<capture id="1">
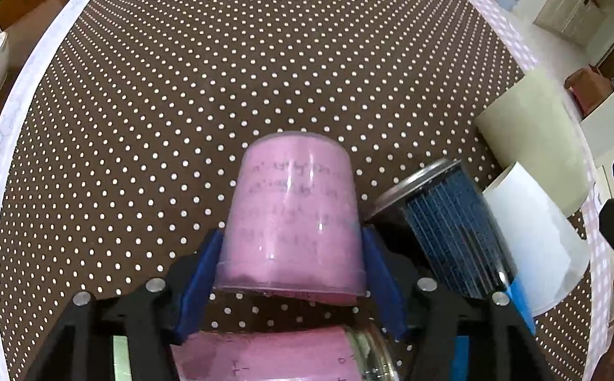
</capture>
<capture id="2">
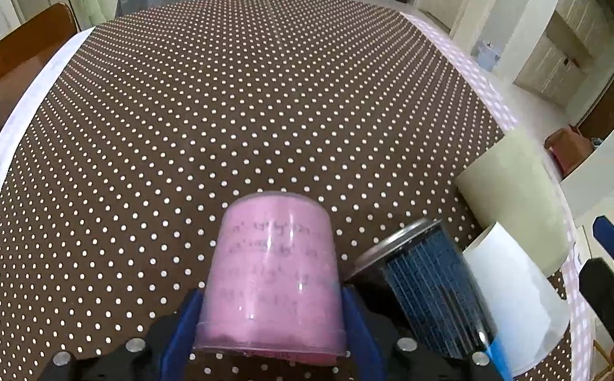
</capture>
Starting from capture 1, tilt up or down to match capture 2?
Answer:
up
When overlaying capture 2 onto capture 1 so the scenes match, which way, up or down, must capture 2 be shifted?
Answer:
up
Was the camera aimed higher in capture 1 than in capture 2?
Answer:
no
